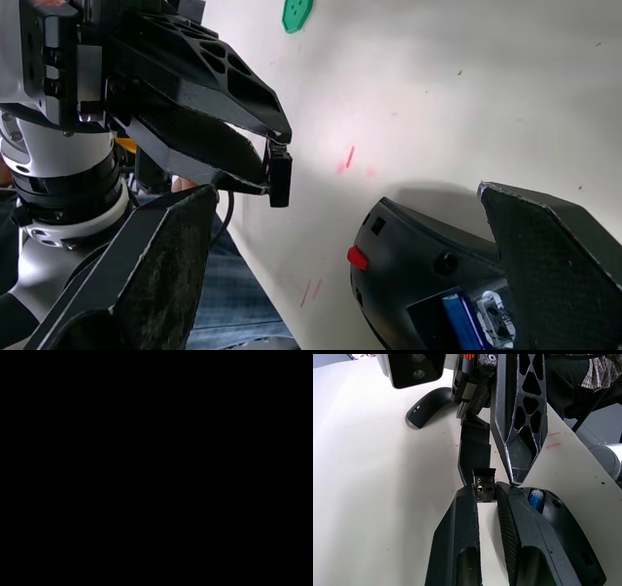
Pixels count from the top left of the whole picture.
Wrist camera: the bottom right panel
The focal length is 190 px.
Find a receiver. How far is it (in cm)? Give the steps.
Location: (485, 486)
Edge pixels: (484, 468), (484, 502)
Apparent span = 502 - 468 = 34 px
True span ≈ 1.7 cm
Depth = focal length · true span / apparent span = 190 · 1.7 / 34 = 9.5 cm
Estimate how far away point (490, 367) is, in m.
0.104
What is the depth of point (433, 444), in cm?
28.1
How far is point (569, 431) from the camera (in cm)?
25.9
